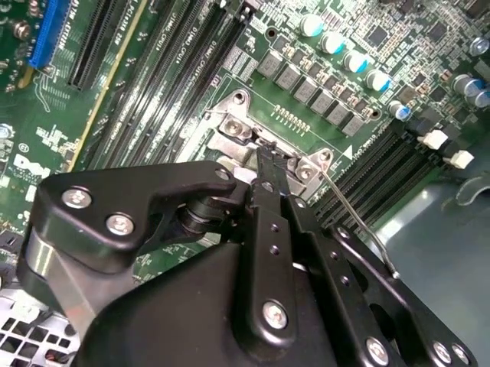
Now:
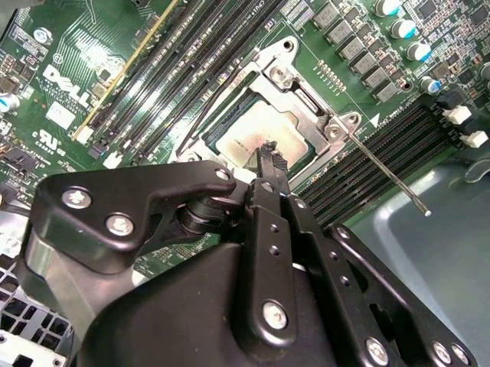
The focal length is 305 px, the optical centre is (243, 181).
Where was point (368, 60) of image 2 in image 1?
[324, 99]
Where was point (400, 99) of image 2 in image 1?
[370, 128]
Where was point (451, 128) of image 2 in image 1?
[430, 152]
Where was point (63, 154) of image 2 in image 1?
hidden
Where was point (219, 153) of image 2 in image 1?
hidden
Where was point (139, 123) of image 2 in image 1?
hidden
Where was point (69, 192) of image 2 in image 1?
on the gripper
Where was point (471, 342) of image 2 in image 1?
out of view
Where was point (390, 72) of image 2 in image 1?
[352, 104]
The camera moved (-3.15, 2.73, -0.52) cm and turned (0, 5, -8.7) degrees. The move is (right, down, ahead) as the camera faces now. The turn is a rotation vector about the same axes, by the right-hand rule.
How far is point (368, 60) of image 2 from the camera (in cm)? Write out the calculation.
In image 1: (324, 99)
Lens distortion: small
Without the rotation = (324, 99) rotated by (0, -5, 8.7) degrees = (307, 112)
Disparity in x = 307 - 368 = -61 px
Pixels from centre = 307 - 243 = 64 px
Depth = (focal length * move right - pixels from centre * move ahead) / disparity = (305 * (-3.15) - 64 * (-0.52)) / (-61) = (-960.75 - (-33.28)) / (-61) = -927.47 / (-61) = 15.2 cm
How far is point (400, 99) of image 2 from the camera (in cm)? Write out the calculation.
In image 1: (370, 128)
Lens distortion: small
Without the rotation = (370, 128) rotated by (0, -5, 8.7) degrees = (346, 147)
Disparity in x = 346 - 400 = -54 px
Pixels from centre = 346 - 243 = 103 px
Depth = (focal length * move right - pixels from centre * move ahead) / disparity = (305 * (-3.15) - 103 * (-0.52)) / (-54) = (-960.75 - (-53.56)) / (-54) = -907.19 / (-54) = 16.8 cm
